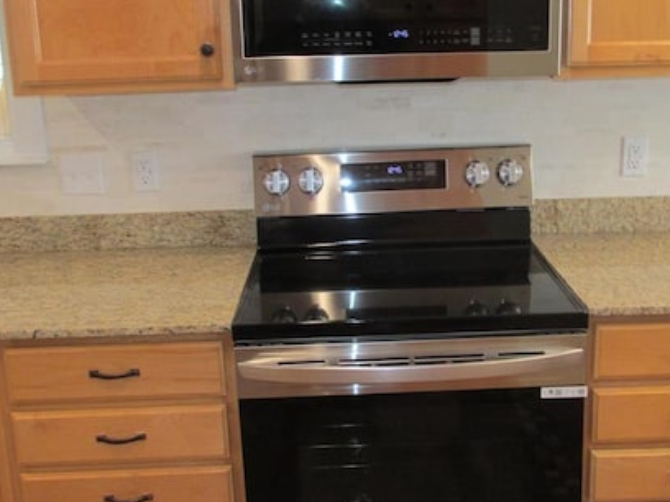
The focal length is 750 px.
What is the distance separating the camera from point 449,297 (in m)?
1.67

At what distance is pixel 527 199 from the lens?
6.59 feet

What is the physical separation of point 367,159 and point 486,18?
52cm

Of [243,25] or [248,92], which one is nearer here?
[243,25]

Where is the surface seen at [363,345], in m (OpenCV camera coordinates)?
(0.06, 0.19, 1.55)

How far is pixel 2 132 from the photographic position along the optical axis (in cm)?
207

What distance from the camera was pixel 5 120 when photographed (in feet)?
6.76

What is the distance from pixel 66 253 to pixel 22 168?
10.3 inches

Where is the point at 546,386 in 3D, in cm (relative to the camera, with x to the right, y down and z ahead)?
(44, 28, 157)

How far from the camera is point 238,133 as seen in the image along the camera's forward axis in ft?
6.70

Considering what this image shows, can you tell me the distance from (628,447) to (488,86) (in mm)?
976

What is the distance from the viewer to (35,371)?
5.21ft

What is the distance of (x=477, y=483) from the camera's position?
5.41 ft

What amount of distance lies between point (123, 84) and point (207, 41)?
0.22m

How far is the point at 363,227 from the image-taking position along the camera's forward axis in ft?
6.62

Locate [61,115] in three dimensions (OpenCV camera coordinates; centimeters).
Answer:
(-74, -37, 204)

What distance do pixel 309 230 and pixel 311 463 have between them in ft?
2.10

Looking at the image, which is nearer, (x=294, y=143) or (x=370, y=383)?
(x=370, y=383)

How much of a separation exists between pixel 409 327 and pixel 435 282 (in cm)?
26

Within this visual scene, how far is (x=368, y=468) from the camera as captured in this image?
1.64 meters

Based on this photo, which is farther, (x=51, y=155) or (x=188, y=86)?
(x=51, y=155)
